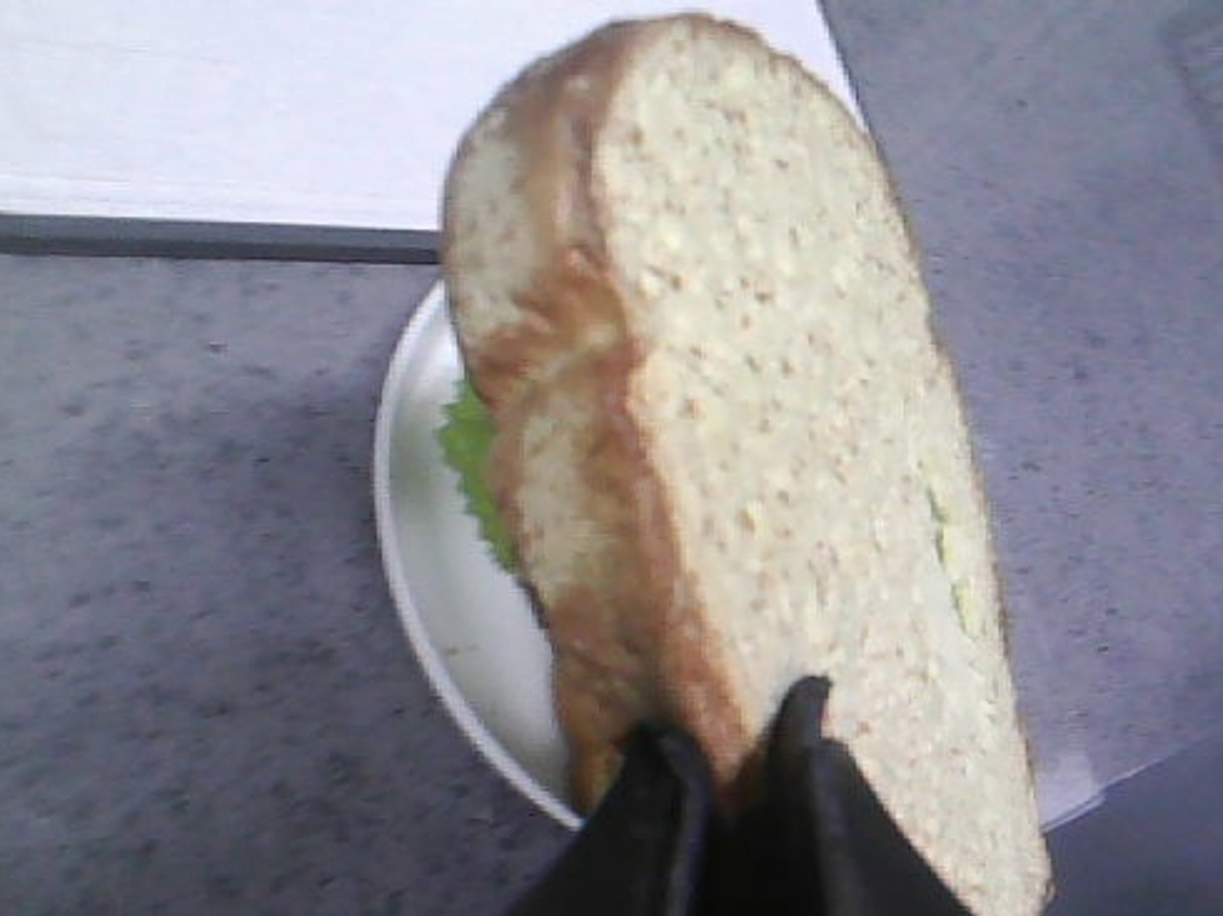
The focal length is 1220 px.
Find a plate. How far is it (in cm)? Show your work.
Location: (480, 642)
Edge pixels: (392, 356), (522, 792)
Apparent size = √((522 − 392)² + (792 − 356)²) = 455 px
True size ≈ 10.1 cm
Distance = focal length × true size / apparent size = 1220 × 10.1 / 455 = 27.1 cm
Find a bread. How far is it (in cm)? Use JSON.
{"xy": [735, 475], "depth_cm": 11.6}
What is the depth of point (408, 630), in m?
0.255
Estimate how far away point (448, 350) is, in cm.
30.2
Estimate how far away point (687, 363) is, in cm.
11.2
